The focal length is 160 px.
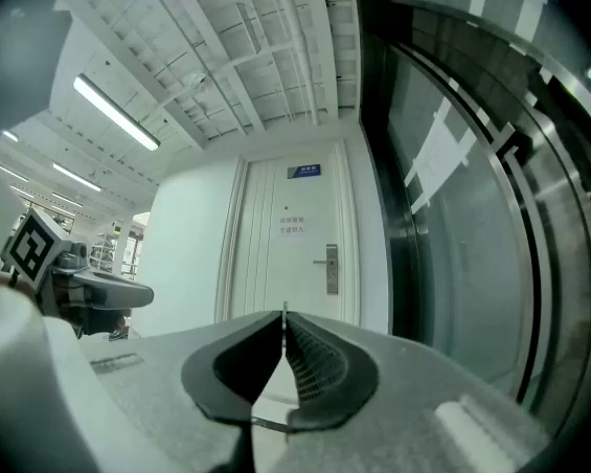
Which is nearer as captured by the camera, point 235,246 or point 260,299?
point 260,299

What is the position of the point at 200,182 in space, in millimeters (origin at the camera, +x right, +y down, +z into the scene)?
(-1078, -612, 1568)

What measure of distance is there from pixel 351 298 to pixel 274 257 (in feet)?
1.968

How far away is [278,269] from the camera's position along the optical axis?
1131mm

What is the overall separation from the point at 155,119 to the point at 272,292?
2559mm

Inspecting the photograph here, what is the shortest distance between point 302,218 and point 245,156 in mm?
948

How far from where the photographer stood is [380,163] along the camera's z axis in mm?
1048

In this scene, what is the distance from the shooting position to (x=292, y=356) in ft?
0.318

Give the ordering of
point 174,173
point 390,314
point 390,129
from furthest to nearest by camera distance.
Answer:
point 174,173, point 390,129, point 390,314

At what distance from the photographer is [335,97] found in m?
1.205

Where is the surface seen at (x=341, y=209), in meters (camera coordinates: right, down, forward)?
(0.328, -0.188, 1.101)

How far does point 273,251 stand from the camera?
1.177 m

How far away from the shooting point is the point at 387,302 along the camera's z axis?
87.5cm

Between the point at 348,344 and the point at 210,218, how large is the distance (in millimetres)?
1556

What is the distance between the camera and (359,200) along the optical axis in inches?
43.02

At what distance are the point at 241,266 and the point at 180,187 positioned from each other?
1.387 metres

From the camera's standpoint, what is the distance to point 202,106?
1323 millimetres

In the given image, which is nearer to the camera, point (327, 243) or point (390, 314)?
point (390, 314)

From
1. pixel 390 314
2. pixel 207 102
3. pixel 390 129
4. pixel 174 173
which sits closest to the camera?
pixel 390 314

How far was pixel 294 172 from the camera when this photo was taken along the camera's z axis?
1328 mm

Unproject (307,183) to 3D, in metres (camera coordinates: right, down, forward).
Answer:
(0.098, -0.435, 1.267)

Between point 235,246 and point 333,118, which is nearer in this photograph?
point 235,246

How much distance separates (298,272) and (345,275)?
1.042 ft
